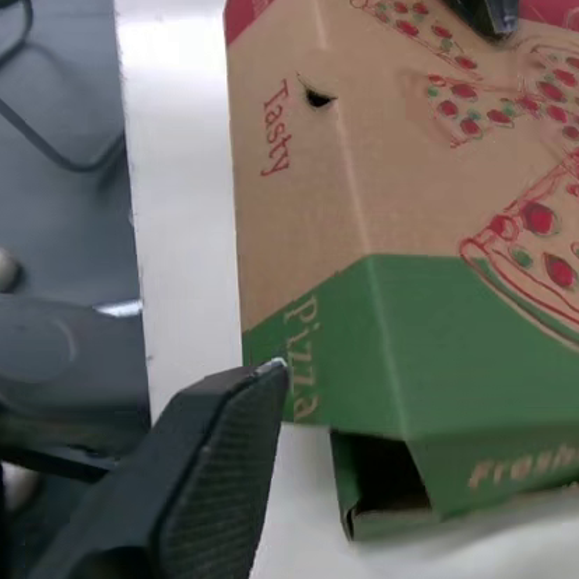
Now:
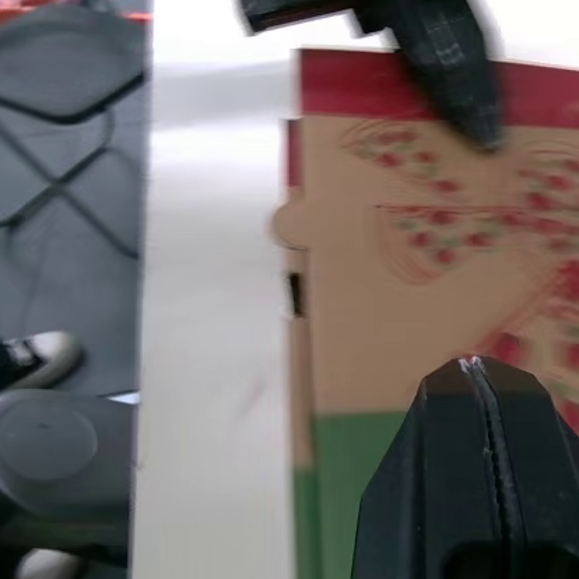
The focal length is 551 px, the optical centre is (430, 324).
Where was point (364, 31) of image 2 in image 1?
out of view
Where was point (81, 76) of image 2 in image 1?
out of view
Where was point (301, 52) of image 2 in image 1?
out of view
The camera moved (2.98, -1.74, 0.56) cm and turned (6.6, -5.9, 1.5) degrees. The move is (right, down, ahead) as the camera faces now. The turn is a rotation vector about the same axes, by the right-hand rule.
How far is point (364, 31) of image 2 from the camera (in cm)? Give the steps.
Same point in image 1: out of view, so can't triangulate
Estimated depth ≈ 22.3 cm
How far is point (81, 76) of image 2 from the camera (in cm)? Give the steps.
Same point in image 1: out of view, so can't triangulate
Estimated depth ≈ 93.2 cm
